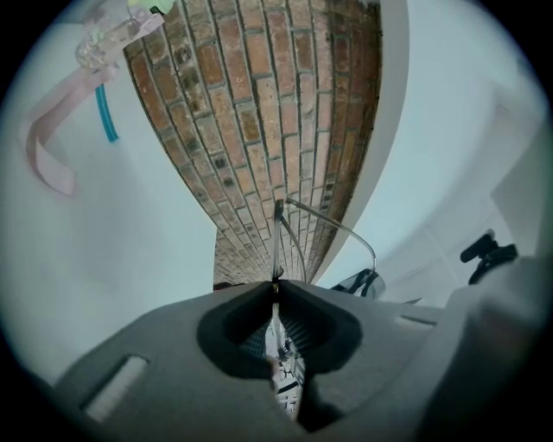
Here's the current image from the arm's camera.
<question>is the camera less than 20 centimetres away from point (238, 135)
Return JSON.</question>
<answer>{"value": false}</answer>
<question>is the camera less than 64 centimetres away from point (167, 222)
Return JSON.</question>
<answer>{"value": true}</answer>
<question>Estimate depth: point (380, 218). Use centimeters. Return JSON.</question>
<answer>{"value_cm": 58.6}</answer>
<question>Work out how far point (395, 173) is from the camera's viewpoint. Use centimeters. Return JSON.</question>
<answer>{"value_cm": 36.3}</answer>
